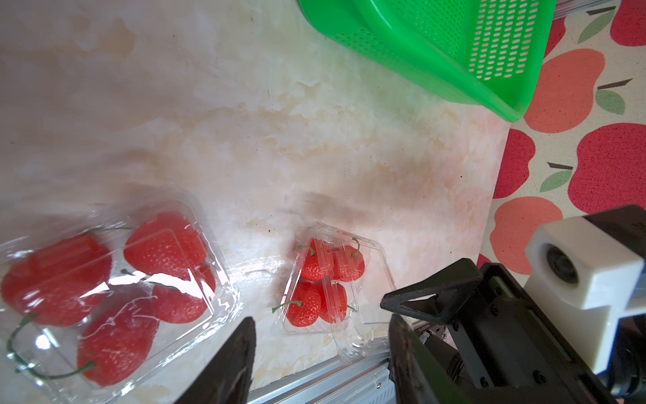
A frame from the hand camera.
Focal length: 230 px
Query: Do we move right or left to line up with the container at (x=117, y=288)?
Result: left
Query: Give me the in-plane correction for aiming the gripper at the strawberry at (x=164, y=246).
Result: 9.3 centimeters left and 0.3 centimeters up in the gripper's own frame.
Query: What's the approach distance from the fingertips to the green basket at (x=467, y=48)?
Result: 35.4 centimeters.
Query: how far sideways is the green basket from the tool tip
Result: It's 23.3 centimeters right.
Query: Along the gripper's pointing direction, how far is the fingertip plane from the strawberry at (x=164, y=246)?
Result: Roughly 4.6 centimeters.
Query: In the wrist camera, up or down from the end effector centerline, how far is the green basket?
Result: You need 12.5 centimeters up.
